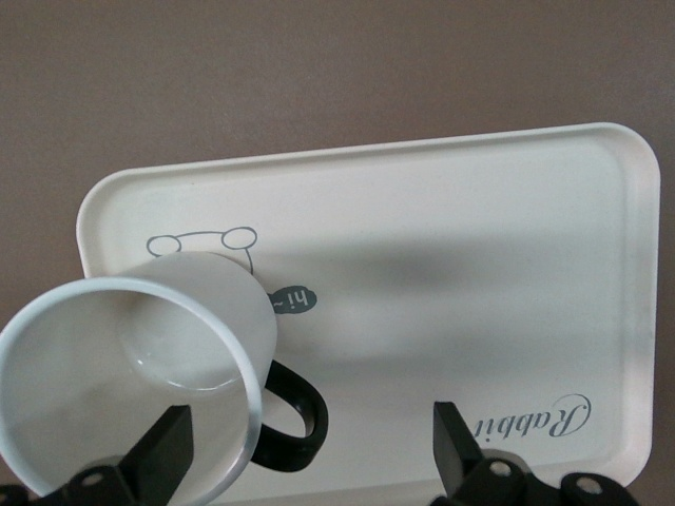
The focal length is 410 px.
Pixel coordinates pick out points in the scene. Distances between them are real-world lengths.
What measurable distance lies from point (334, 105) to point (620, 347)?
0.709 feet

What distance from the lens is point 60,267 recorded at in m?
0.221

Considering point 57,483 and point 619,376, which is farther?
point 619,376

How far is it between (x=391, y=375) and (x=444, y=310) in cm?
4.9

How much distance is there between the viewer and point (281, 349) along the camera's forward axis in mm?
231

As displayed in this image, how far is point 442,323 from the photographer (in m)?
0.233

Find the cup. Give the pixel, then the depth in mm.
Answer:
(138, 369), 223 mm

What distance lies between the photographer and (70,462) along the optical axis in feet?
0.522

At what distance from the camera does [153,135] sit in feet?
0.696

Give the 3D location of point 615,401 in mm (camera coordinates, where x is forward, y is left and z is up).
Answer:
(246, -167, -87)

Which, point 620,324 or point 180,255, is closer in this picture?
point 180,255

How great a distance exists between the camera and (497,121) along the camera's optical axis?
0.217 m

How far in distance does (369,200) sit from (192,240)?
98 millimetres

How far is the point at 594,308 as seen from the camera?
23.5 centimetres

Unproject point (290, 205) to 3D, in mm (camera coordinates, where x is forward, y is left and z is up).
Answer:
(218, 27, 28)

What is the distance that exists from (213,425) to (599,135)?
24.8cm

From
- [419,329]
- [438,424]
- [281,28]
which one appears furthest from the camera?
[419,329]

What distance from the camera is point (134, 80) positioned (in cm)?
20.7
